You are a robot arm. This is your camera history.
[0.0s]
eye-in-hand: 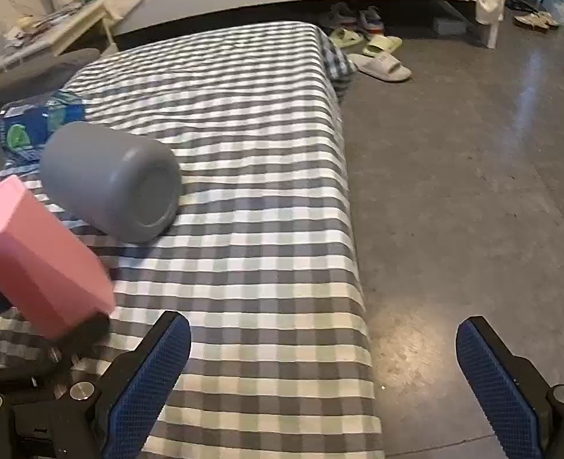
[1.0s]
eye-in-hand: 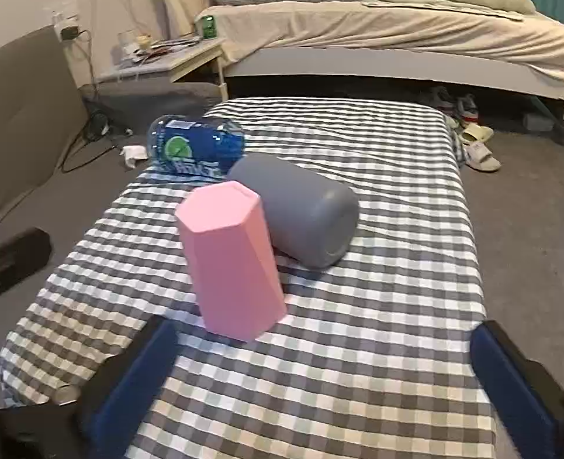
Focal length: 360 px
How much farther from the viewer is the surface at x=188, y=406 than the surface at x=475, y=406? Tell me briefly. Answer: 2.9 centimeters, approximately.
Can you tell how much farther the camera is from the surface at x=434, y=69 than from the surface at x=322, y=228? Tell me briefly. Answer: The gap is 113.8 centimeters.
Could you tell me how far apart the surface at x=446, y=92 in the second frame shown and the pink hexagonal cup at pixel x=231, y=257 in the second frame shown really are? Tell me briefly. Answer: About 185.6 centimeters.
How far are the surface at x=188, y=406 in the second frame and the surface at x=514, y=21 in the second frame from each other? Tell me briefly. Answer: Somewhere around 178.9 centimeters.
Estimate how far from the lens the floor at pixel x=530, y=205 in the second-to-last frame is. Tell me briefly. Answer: 81.5 centimeters, roughly.
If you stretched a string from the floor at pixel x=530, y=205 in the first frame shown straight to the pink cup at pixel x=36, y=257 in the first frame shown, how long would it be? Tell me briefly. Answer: It comes to 104.2 centimeters.
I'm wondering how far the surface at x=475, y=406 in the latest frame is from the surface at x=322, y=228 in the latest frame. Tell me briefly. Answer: I get 16.4 centimeters.
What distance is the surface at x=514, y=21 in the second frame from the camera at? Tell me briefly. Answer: The depth is 116.8 centimeters.
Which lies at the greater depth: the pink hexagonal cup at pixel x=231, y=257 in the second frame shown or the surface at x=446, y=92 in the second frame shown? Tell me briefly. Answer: The surface at x=446, y=92 in the second frame shown sits farther back.
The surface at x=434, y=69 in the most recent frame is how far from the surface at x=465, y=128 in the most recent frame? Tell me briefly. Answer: The distance is about 33.3 centimeters.
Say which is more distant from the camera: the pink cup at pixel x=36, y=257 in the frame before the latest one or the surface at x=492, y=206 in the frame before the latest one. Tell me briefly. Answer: My answer is the surface at x=492, y=206 in the frame before the latest one.
